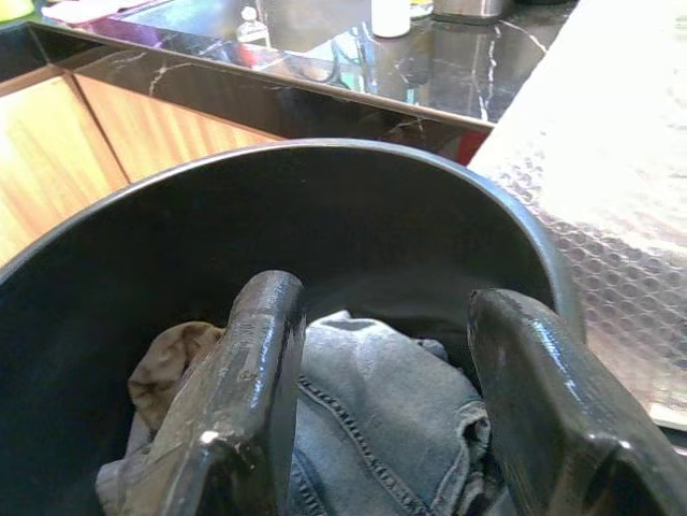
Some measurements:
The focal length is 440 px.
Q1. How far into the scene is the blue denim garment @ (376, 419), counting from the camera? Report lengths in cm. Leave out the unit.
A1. 31.9

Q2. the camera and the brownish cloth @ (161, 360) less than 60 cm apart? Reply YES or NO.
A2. YES

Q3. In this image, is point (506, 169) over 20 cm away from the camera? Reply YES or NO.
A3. YES

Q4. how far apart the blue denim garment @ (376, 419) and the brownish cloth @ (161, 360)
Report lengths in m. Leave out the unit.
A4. 0.165

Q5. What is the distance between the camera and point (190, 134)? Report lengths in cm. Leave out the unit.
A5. 87.8

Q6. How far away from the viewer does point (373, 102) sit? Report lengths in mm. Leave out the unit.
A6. 494

